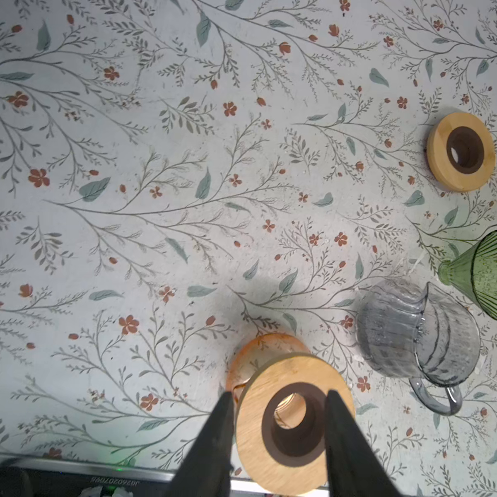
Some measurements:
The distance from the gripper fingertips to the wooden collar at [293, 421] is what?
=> 17.4 cm.
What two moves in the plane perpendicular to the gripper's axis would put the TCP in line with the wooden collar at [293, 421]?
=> Right 1.5 cm and down 14.6 cm.
